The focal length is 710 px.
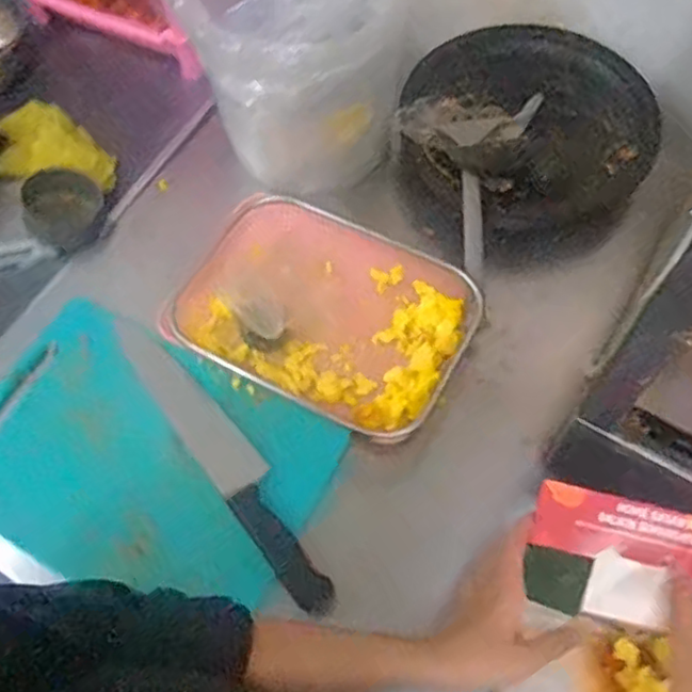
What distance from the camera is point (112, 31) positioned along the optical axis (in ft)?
3.23

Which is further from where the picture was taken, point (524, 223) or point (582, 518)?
point (524, 223)

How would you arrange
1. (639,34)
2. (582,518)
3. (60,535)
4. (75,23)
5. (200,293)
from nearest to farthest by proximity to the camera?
(582,518) → (60,535) → (200,293) → (639,34) → (75,23)

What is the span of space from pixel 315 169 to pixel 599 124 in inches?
13.32

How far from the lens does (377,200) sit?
0.84 m

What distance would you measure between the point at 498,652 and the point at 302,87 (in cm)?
52.3

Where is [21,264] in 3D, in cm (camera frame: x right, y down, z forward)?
(-38.7, -9.7, 84.6)

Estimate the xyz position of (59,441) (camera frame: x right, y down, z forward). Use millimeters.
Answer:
(-289, 97, 714)

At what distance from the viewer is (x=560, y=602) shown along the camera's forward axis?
0.58m

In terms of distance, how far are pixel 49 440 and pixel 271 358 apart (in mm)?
237

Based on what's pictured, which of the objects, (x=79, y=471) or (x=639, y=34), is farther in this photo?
(x=639, y=34)

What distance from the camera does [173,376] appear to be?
729mm

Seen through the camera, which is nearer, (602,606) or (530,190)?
(602,606)

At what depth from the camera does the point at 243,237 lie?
783 millimetres

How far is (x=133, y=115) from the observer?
3.342ft

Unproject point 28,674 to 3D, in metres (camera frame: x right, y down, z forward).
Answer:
(-0.184, 0.190, 0.411)

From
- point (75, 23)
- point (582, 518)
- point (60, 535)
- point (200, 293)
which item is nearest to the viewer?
point (582, 518)

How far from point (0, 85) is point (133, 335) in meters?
0.49

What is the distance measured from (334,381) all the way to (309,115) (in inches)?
10.75

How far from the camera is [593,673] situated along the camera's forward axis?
1.852 feet

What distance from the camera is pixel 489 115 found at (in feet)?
2.68

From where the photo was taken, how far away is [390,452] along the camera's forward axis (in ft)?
2.32

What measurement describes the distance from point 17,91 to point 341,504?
747 millimetres
